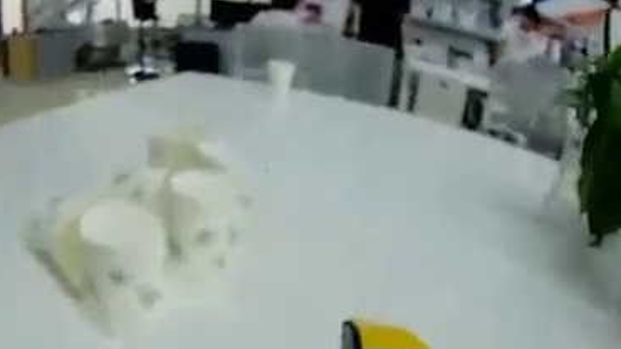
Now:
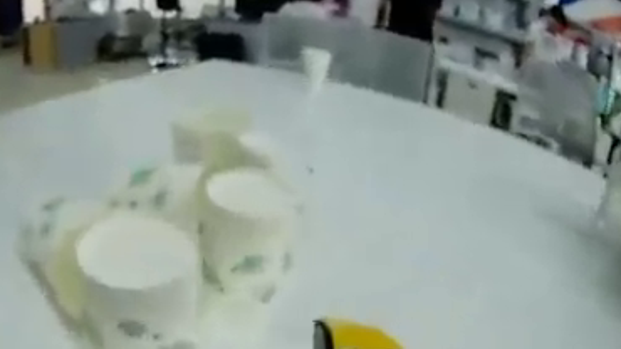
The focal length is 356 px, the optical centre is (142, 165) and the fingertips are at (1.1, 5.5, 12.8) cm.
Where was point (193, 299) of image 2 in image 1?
[163, 271]
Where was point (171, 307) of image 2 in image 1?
[149, 281]
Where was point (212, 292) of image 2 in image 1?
[177, 264]
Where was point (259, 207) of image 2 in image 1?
[213, 199]
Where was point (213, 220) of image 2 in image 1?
[176, 207]
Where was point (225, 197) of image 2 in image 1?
[184, 190]
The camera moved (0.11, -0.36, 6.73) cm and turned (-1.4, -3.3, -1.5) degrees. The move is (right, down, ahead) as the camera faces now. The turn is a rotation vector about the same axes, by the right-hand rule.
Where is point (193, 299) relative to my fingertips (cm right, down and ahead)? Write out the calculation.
In image 1: (163, 271)
Lens distortion: too large to triangulate
Depth ~ 15.0 cm
Right of the camera ~ 2.3 cm
Down from the camera ~ 6.0 cm
From the fingertips = (right, down, depth) - fingertips = (2.3, 6.0, 15.0) - (1.1, 5.5, 12.8) = (1.2, 0.5, 2.2) cm
Would closing now pinch that exact spot? no
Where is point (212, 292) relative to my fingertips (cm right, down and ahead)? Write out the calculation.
In image 1: (177, 264)
Lens distortion: too large to triangulate
Depth ~ 19.4 cm
Right of the camera ~ 4.0 cm
Down from the camera ~ 7.4 cm
From the fingertips = (right, down, depth) - fingertips = (4.0, 7.4, 19.4) - (1.1, 5.5, 12.8) = (2.9, 1.9, 6.6) cm
Would closing now pinch that exact spot? no
